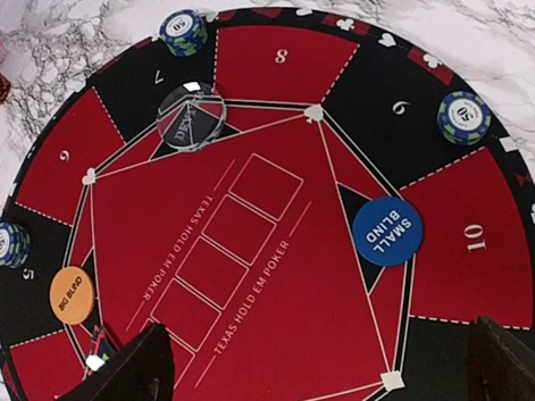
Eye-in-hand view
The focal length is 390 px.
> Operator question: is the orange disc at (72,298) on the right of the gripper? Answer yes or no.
No
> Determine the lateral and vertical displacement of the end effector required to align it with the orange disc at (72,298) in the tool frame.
19.8 cm to the left, 13.4 cm down
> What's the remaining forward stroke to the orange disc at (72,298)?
Roughly 11.9 cm
